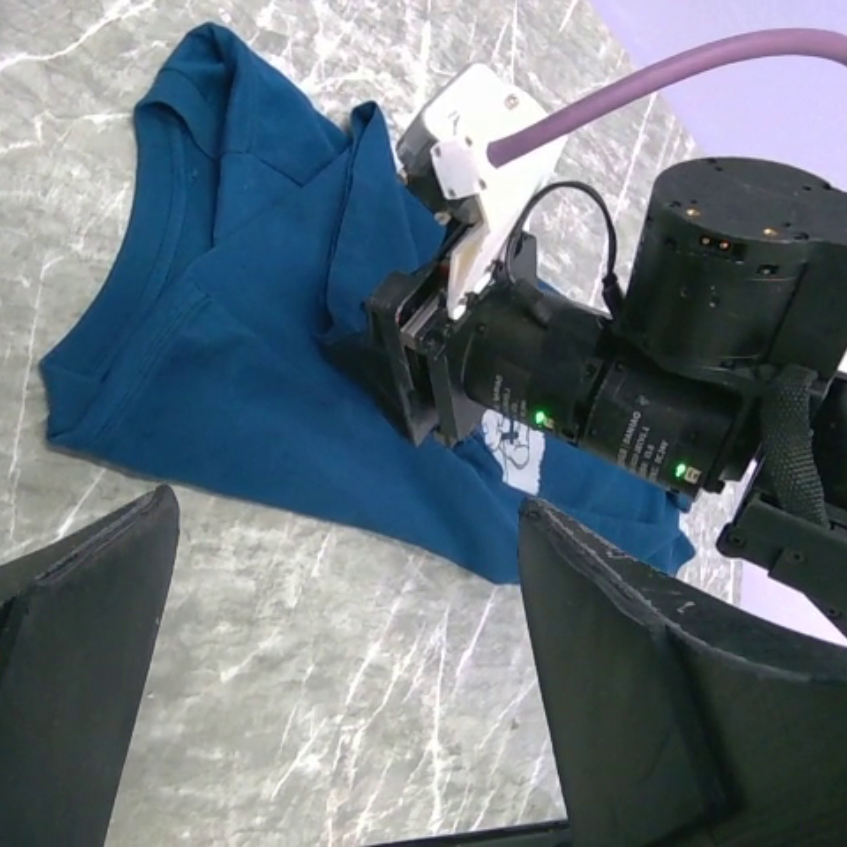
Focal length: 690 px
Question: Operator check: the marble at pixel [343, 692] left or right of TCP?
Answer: The answer is left.

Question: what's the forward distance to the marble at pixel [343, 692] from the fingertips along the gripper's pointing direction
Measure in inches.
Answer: About 2.2 inches.

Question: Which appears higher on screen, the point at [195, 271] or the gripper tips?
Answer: The point at [195, 271] is higher in the photo.

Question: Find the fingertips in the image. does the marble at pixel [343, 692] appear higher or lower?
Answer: In the image, the marble at pixel [343, 692] appears lower than the fingertips.

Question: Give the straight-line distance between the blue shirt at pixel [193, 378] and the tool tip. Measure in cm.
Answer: About 21.5 centimetres.

